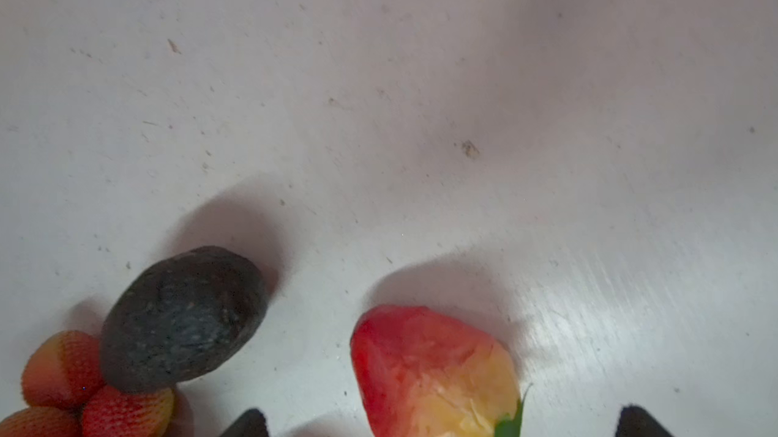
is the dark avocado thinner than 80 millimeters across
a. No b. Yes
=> b
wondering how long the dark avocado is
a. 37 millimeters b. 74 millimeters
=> b
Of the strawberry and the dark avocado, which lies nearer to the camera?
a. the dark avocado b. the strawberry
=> b
